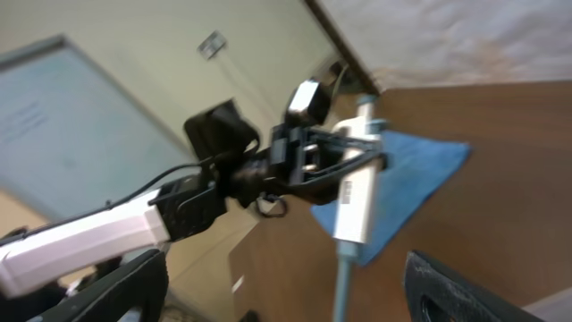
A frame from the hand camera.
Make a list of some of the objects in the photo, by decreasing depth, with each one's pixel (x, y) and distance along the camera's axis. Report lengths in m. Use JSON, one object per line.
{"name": "white wall outlet", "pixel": [215, 41], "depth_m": 1.594}
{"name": "whiteboard", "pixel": [399, 43], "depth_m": 0.794}
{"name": "blue cloth", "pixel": [418, 165], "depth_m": 0.630}

